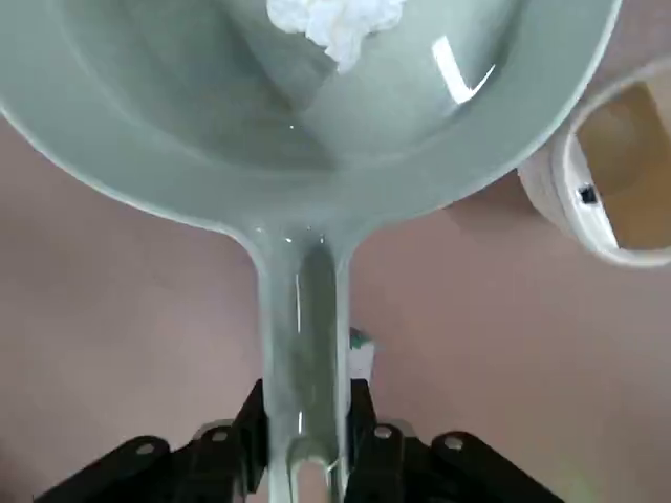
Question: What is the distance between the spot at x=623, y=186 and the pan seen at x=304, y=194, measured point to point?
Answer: 350 millimeters

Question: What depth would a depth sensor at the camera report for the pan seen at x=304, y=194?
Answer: It's 159 millimeters away.

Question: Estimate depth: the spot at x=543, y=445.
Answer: Approximately 478 millimeters.

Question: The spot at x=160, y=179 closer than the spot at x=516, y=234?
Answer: yes

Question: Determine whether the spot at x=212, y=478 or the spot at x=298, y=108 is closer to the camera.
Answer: I'd say the spot at x=212, y=478.

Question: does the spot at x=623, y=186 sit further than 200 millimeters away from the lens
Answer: yes

